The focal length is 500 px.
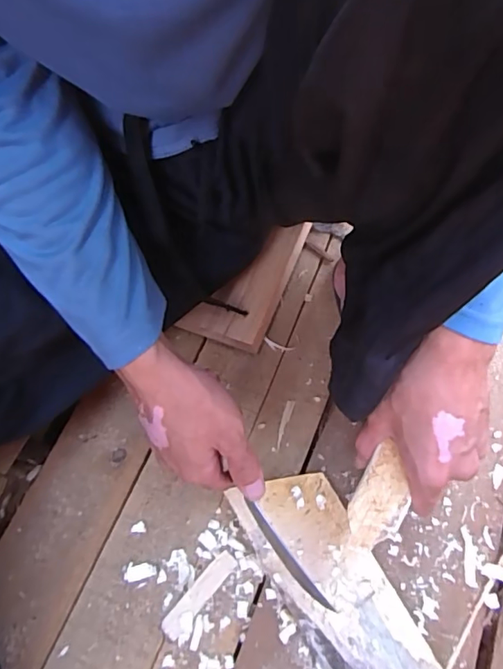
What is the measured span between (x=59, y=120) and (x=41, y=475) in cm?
35.7

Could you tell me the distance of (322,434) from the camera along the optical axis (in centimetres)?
51.7

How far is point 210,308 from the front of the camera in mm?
525

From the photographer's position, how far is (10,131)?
0.308 m

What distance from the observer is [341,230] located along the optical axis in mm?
597

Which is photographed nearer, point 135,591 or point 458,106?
point 458,106

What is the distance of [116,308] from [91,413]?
238mm

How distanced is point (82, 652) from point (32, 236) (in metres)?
0.366

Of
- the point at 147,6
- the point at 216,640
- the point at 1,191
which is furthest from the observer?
the point at 216,640

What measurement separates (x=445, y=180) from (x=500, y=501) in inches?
15.40

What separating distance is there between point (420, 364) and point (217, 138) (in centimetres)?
22.1

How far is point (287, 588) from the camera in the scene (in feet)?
1.482

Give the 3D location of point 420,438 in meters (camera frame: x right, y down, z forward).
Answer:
(0.122, 0.073, 0.356)

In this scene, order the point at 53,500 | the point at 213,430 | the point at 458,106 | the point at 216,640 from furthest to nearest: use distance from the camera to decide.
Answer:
the point at 53,500, the point at 216,640, the point at 213,430, the point at 458,106

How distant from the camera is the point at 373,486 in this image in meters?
0.392

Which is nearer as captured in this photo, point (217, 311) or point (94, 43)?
point (94, 43)

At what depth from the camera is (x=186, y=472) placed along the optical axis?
38.1cm

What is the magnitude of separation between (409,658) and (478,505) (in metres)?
0.146

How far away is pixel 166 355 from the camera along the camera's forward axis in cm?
35.6

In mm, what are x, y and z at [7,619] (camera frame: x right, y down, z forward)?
(-214, 251, 486)

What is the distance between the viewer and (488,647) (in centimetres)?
44.1

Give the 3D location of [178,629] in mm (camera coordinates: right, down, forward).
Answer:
(-62, 256, 467)

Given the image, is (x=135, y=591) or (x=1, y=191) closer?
(x=1, y=191)
